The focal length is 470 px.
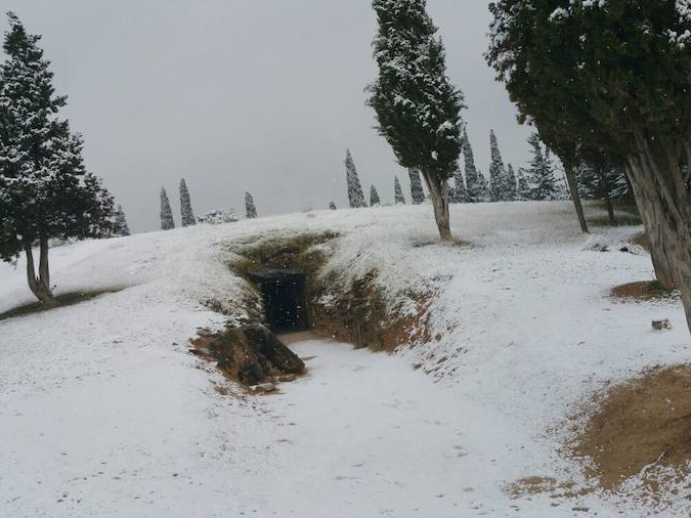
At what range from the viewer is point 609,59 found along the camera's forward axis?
7865 mm

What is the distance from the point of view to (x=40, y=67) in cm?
2548

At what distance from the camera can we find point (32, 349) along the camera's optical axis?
18121 mm

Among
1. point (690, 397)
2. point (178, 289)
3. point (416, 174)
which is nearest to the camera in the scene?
point (690, 397)

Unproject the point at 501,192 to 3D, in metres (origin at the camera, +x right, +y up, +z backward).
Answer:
(25.18, 10.63, -75.03)

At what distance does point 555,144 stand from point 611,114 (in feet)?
71.5

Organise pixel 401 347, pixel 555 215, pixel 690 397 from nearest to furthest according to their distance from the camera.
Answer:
pixel 690 397, pixel 401 347, pixel 555 215

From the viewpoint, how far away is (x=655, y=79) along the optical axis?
7.91 meters

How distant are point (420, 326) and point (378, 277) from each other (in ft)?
17.6

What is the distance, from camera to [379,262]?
2443cm

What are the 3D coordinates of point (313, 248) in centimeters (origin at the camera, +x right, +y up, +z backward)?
(-194, 67, -2971)

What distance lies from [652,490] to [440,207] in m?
22.4

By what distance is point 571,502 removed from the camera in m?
6.82

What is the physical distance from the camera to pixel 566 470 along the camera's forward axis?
7.95 m

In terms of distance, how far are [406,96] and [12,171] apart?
808 inches

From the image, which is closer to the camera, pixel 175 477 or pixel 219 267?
pixel 175 477

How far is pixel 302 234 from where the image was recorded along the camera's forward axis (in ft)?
103

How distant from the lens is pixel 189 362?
15.5m

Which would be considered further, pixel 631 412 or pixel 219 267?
pixel 219 267

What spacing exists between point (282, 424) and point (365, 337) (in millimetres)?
9568

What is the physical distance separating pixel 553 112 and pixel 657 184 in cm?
262

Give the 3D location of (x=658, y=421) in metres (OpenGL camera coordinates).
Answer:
(5.44, -2.82, -7.96)

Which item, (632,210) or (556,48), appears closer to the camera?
(556,48)
